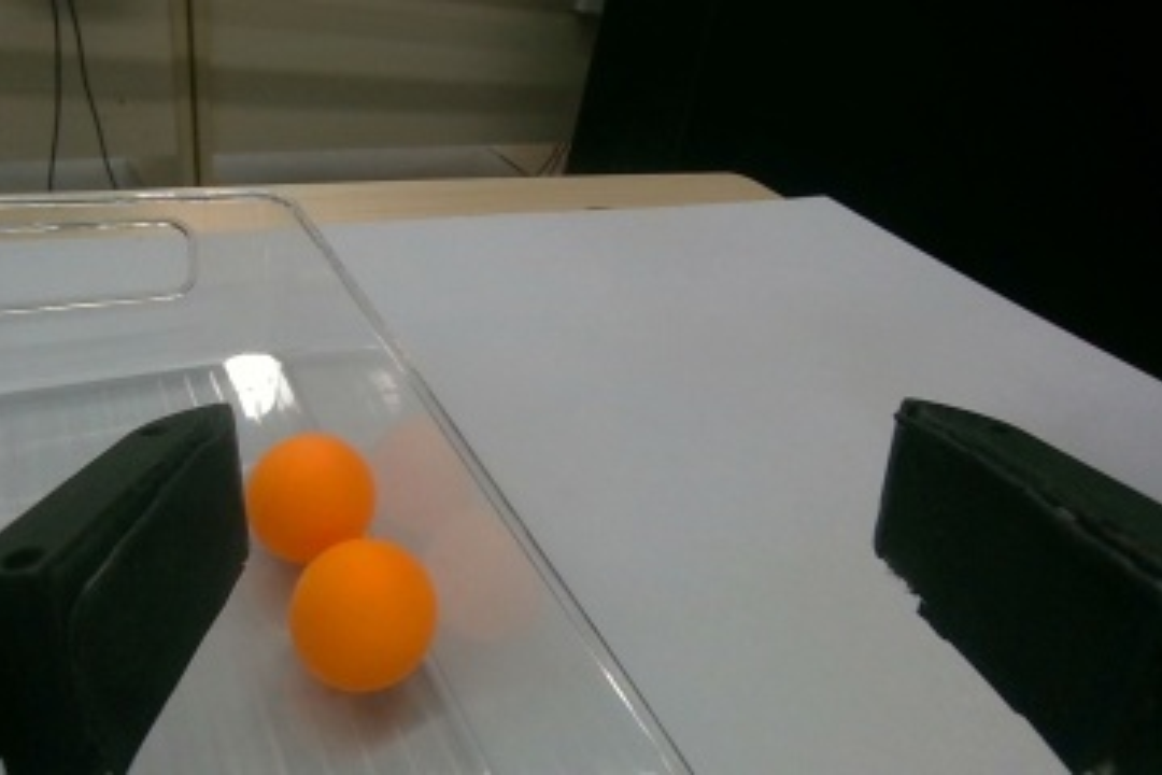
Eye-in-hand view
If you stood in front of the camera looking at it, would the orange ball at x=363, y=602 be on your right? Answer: Yes
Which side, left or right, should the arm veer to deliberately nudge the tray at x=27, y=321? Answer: Left
